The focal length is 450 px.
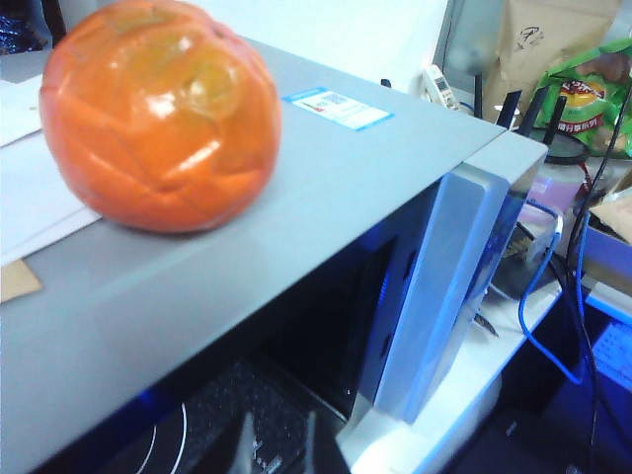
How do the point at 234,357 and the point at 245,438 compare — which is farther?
the point at 234,357

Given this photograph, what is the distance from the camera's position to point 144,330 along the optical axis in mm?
131

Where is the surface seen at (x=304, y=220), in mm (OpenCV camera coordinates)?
(-8, -7, 185)

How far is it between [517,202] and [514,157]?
38mm

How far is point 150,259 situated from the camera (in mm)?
154

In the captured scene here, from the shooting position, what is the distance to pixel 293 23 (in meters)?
0.61

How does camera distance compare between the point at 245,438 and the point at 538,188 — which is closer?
the point at 245,438

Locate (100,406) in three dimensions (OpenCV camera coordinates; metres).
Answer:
(-0.055, 0.042, 0.111)

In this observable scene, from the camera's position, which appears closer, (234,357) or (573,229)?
(234,357)

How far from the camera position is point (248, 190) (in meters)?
0.16

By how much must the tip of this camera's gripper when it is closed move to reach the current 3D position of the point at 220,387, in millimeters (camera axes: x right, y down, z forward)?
(-75, 84, 272)

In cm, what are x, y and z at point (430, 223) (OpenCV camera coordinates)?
(6.4, -0.9, 27.2)

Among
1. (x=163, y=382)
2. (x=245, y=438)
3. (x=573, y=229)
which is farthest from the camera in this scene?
(x=573, y=229)

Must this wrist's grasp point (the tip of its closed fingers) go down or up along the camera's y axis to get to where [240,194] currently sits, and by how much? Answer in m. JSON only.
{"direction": "up", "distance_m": 0.053}

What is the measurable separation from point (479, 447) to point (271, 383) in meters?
0.44

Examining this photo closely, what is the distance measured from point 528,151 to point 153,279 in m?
0.23

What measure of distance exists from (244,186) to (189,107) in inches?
1.31

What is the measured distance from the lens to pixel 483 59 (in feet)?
3.41

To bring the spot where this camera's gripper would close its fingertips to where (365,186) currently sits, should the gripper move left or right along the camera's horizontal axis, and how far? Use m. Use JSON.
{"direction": "right", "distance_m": 0.029}

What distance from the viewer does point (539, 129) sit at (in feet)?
2.57

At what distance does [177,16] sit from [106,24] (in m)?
0.02

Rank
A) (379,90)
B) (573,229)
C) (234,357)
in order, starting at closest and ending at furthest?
(234,357), (379,90), (573,229)

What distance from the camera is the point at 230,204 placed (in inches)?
6.16

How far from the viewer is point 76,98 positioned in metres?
0.12

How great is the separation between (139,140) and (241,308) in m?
0.06

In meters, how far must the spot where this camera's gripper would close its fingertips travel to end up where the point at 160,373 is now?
0.04

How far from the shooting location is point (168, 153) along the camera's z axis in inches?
5.21
